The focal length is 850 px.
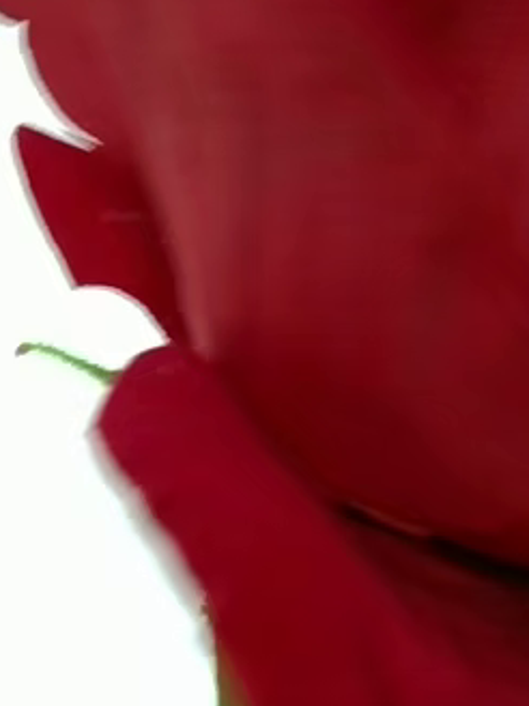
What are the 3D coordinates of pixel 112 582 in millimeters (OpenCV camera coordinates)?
(-42, 64, 237)

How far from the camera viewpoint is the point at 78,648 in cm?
23.9

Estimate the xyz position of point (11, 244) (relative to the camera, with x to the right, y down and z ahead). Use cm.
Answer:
(-6.6, -2.8, 22.7)

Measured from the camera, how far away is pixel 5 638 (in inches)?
9.40

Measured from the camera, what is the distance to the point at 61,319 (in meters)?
0.229

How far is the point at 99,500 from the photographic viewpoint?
23.5 centimetres

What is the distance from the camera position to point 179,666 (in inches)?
9.45

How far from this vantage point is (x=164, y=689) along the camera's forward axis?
0.789 ft

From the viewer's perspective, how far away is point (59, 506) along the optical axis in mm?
235

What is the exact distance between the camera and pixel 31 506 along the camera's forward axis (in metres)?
0.235

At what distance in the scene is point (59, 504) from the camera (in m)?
0.235

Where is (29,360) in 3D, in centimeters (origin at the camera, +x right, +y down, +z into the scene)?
(-6.3, 0.2, 23.1)
